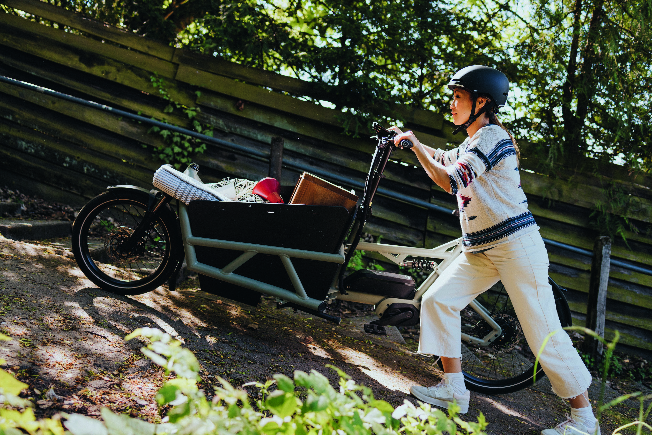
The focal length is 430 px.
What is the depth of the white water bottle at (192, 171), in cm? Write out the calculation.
Edges: (183, 172), (202, 182)
Physical span: about 16.0 cm
Span in the image = sqrt((202 - 183)^2 + (182 - 172)^2) = 21 px
Distance from the camera = focal length * physical span / span in the image = 430 * 16.0 / 21 = 327.6 cm
